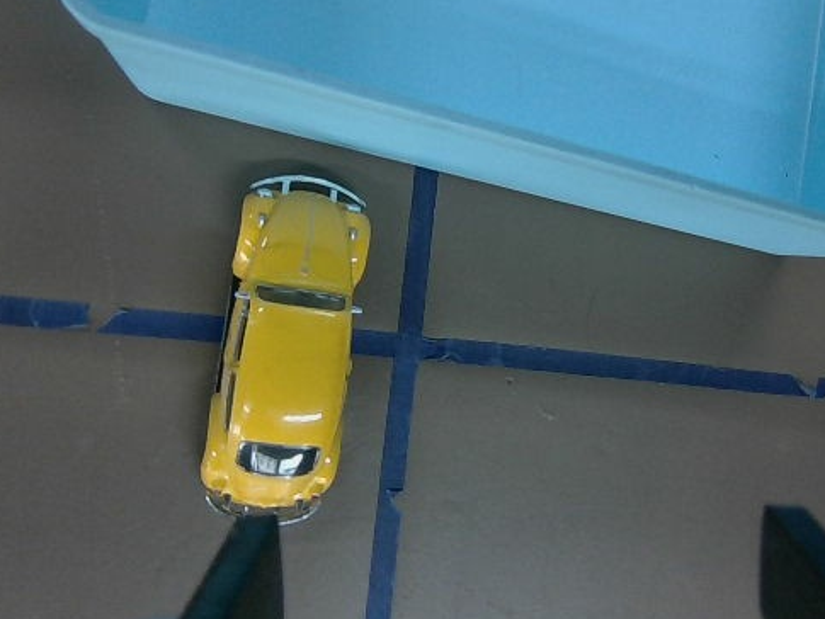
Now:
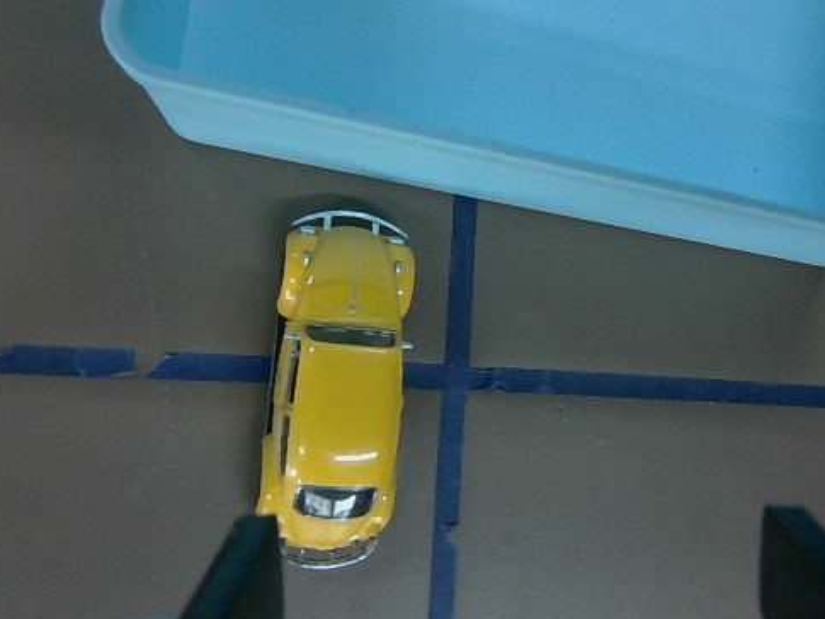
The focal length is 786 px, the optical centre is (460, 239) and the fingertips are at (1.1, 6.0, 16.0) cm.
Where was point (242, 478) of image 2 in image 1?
[190, 435]
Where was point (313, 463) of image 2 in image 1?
[258, 421]
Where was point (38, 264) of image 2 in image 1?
out of view
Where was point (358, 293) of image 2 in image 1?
[311, 257]
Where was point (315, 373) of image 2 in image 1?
[263, 332]
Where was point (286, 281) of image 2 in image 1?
[241, 242]
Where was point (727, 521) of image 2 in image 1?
[671, 499]
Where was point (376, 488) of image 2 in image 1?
[319, 448]
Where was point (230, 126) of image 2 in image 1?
[193, 85]
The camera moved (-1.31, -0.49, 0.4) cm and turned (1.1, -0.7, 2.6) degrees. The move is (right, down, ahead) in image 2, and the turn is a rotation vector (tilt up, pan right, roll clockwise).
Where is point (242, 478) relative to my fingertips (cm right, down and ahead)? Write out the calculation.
Match in image 1: (190, 435)
Lens distortion: small
With the camera's turn undone = (190, 435) rotated by (-1.1, 0.7, -2.6) degrees = (209, 462)
Parallax in x = 209 - 242 = -33 px
Pixels from centre = 209 - 460 = -251 px
Depth = (focal length * move right - pixels from centre * move ahead) / parallax = (786 * (-1.31) - (-251) * 0.4) / (-33) = (-1029.66 - (-100.4)) / (-33) = -929.26 / (-33) = 28.2 cm
Right of the camera = (x - centre x) * depth / focal length = (242 - 460) * 28.2 / 786 = -7.8 cm
Down from the camera = (y - centre y) * depth / focal length = (478 - 239) * 28.2 / 786 = 8.6 cm
Offset = (right, down, depth) - fingertips = (-7.8, 8.6, 28.2) - (1.1, 6.0, 16.0) = (-8.9, 2.6, 12.2) cm
Would closing now pinch that exact spot? no
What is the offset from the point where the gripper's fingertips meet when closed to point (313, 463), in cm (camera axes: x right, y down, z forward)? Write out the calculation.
Match in image 1: (258, 421)
Lens distortion: small
With the camera's turn undone = (258, 421) rotated by (-1.1, 0.7, -2.6) degrees = (276, 445)
Parallax in x = 276 - 313 = -37 px
Pixels from centre = 276 - 460 = -184 px
Depth = (focal length * move right - pixels from centre * move ahead) / parallax = (786 * (-1.31) - (-184) * 0.4) / (-37) = (-1029.66 - (-73.6)) / (-37) = -956.06 / (-37) = 25.8 cm
Right of the camera = (x - centre x) * depth / focal length = (313 - 460) * 25.8 / 786 = -4.8 cm
Down from the camera = (y - centre y) * depth / focal length = (463 - 239) * 25.8 / 786 = 7.4 cm
Offset = (right, down, depth) - fingertips = (-4.8, 7.4, 25.8) - (1.1, 6.0, 16.0) = (-5.9, 1.4, 9.8) cm
Would closing now pinch that exact spot? no
